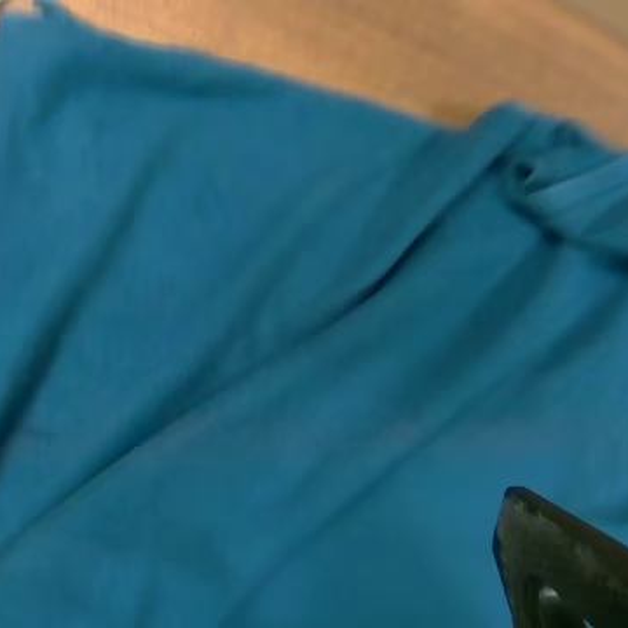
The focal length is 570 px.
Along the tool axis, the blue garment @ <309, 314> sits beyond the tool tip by 0.22 m.
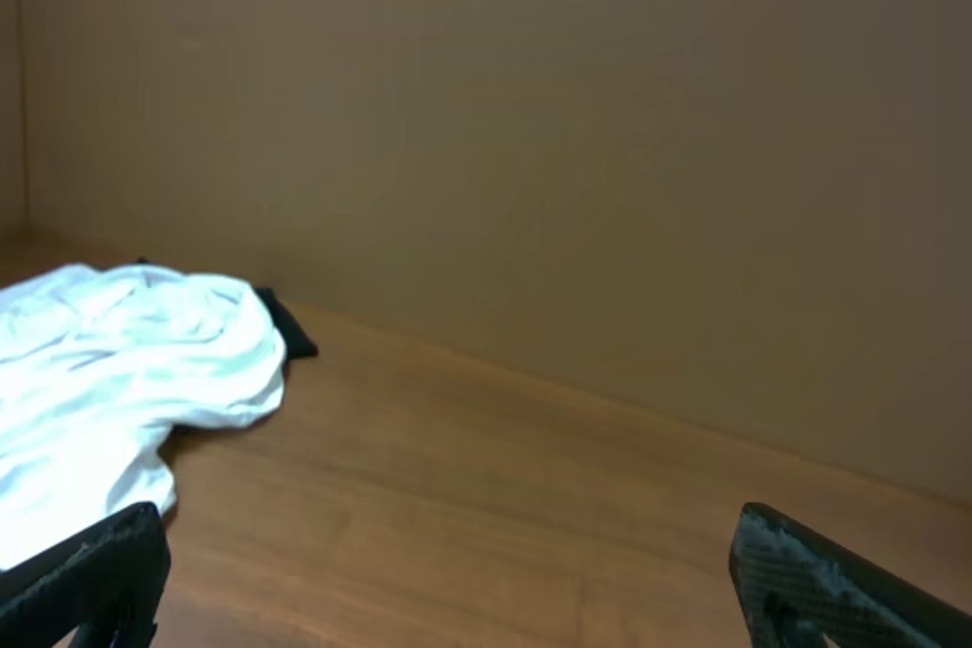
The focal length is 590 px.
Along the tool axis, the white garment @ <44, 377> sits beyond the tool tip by 0.25 m.
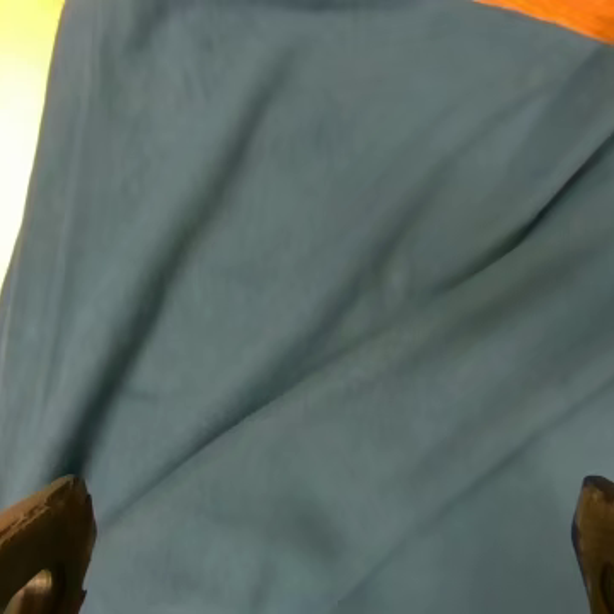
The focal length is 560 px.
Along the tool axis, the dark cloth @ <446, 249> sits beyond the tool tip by 0.20 m.
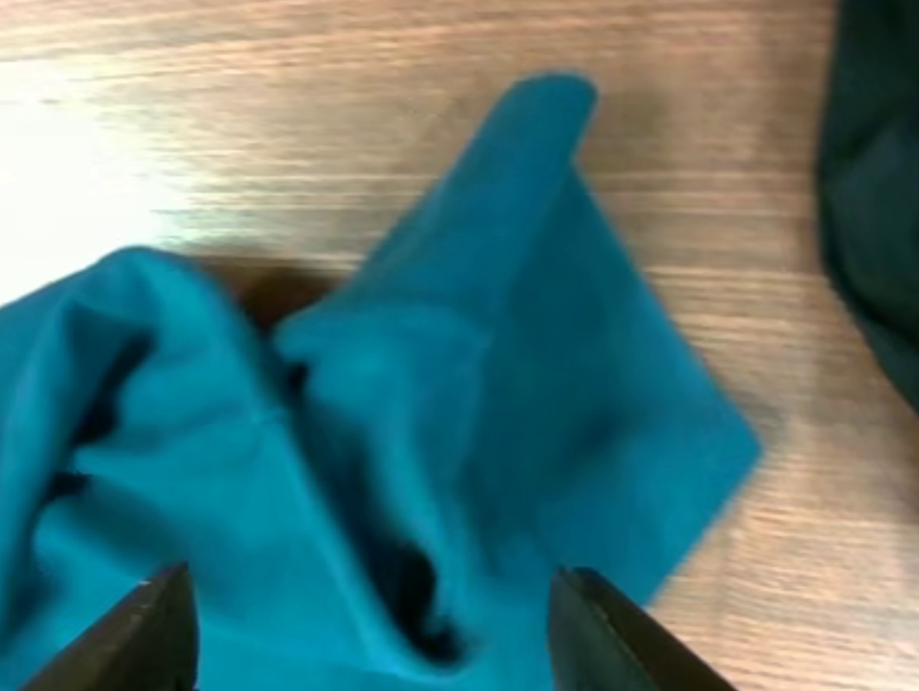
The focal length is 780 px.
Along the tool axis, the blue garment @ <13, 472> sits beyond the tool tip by 0.12 m.
